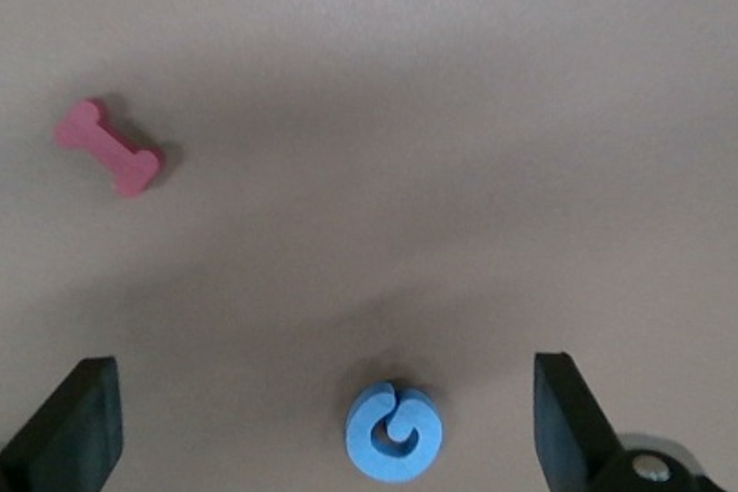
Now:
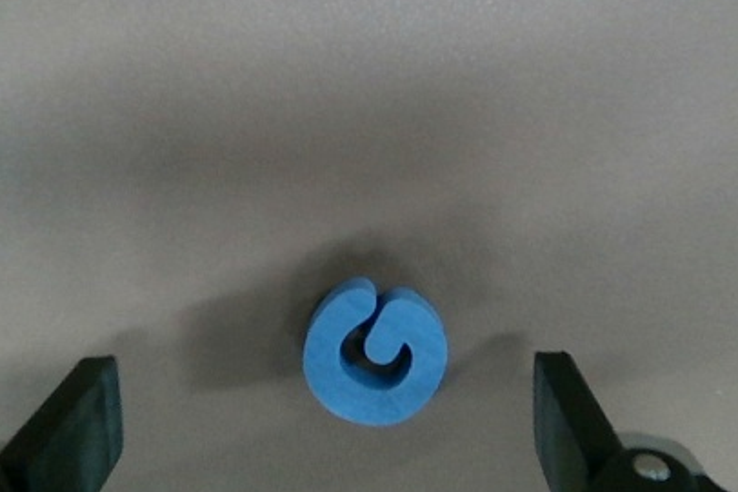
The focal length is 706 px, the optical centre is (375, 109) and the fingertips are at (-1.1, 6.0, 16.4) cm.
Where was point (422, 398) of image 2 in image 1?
[426, 461]
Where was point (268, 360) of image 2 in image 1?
[319, 437]
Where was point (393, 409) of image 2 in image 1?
[406, 470]
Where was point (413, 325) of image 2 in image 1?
[420, 416]
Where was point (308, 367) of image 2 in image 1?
[349, 444]
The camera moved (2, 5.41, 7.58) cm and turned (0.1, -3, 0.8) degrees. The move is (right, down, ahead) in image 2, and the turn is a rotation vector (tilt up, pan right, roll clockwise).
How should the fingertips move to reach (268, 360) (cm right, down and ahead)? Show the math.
In image 1: (319, 437)
Lens distortion: small
Corrected for the turn = (319, 437) rotated by (-0.1, 3, -0.8) degrees = (361, 438)
Shift in x = 361 - 268 = 93 px
Pixels from centre = 361 - 375 = -14 px
Depth = (focal length × move right - pixels from centre × move ahead) / shift = (706 × 2 - (-14) × 7.58) / 93 = (1412 - (-106.12)) / 93 = 1518.12 / 93 = 16.3 cm
Right of the camera = (x - centre x) × depth / focal length = (268 - 375) × 16.3 / 706 = -2.5 cm
Down from the camera = (y - centre y) × depth / focal length = (360 - 109) × 16.3 / 706 = 5.8 cm
Offset = (right, down, depth) - fingertips = (-2.5, 5.8, 16.3) - (-1.1, 6.0, 16.4) = (-1.4, -0.2, -0.1) cm
Between the fingers? yes
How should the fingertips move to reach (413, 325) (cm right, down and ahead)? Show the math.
In image 1: (420, 416)
Lens distortion: small
Corrected for the turn = (420, 416) rotated by (-0.1, 3, -0.8) degrees = (462, 418)
Shift in y = 418 - 325 = 93 px
Pixels from centre = 418 - 109 = 309 px
Depth = (focal length × move down - pixels from centre × move ahead) / shift = (706 × 5.41 - 309 × 7.58) / 93 = (3819.46 - 2342.22) / 93 = 1477.24 / 93 = 15.9 cm
Right of the camera = (x - centre x) × depth / focal length = (413 - 375) × 15.9 / 706 = 0.9 cm
Down from the camera = (y - centre y) × depth / focal length = (325 - 109) × 15.9 / 706 = 4.9 cm
Offset = (right, down, depth) - fingertips = (0.9, 4.9, 15.9) - (-1.1, 6.0, 16.4) = (2.0, -1.1, -0.5) cm
Between the fingers? maybe
